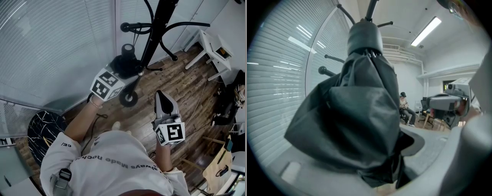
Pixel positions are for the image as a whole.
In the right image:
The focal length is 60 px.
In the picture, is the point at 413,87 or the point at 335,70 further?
the point at 413,87

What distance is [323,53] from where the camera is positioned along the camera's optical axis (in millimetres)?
399

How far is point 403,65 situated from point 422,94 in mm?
1969

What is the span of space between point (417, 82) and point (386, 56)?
2245 millimetres

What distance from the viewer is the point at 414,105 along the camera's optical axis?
104.79 inches

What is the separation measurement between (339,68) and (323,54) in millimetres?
388

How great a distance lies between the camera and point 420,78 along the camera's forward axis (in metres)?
2.632

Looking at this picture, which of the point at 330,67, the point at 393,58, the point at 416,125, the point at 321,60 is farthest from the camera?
the point at 393,58

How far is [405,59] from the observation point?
2386 mm

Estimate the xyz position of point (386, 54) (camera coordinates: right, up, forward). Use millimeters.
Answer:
(775, 1976, 2255)

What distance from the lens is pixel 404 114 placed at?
2.023m

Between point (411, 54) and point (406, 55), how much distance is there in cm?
36.0

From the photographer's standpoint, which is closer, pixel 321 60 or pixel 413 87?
pixel 321 60

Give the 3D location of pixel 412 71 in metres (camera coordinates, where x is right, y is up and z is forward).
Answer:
(2.362, 1.444, 2.634)

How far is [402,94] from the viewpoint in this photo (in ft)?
7.238

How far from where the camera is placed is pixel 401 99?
223.6 cm

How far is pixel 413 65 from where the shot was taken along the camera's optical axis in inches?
103.04
